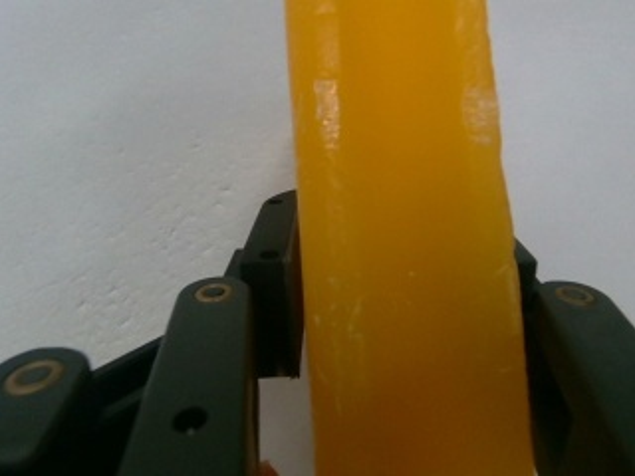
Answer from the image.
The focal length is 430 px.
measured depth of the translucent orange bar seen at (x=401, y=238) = 7 cm
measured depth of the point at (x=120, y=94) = 13 cm
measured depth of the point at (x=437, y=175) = 7 cm
